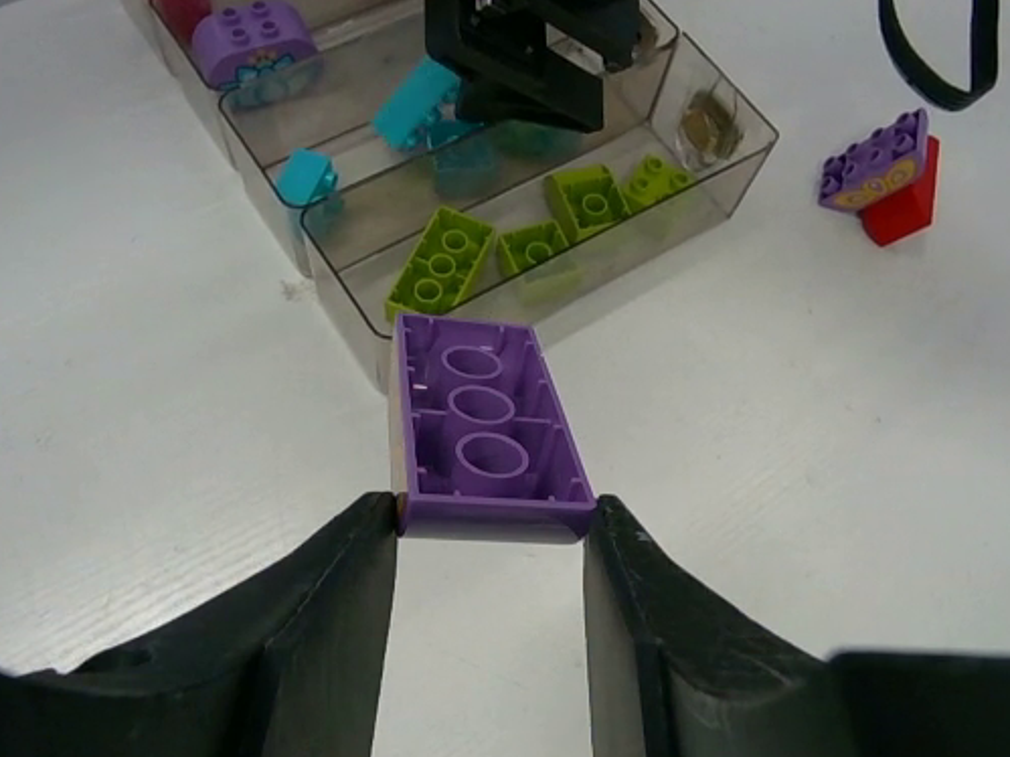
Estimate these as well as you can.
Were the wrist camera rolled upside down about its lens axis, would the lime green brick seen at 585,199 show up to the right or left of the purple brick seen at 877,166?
Right
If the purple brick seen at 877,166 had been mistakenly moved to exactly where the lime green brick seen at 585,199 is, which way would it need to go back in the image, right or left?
Right
